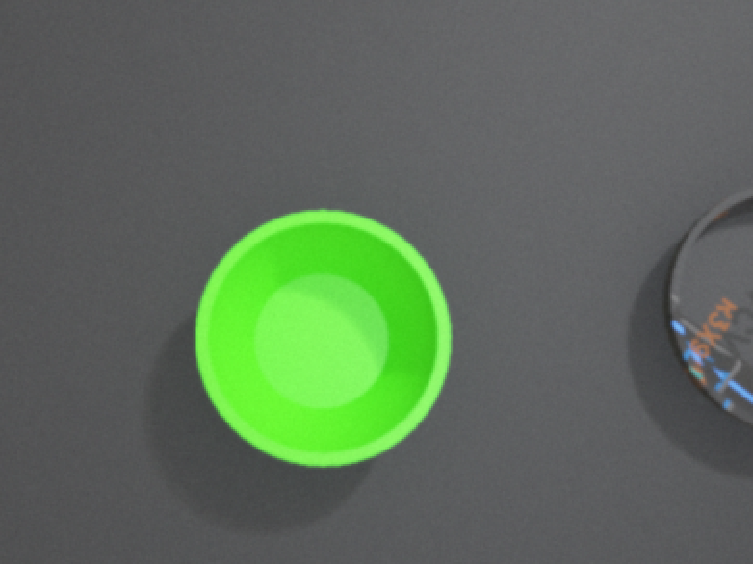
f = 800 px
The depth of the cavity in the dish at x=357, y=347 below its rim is 27mm.
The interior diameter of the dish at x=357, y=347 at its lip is 77mm.
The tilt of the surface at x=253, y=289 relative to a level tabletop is 60°.
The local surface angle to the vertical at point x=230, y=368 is 27°.
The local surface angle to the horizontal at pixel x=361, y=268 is 59°.
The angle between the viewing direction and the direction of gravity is 9°.
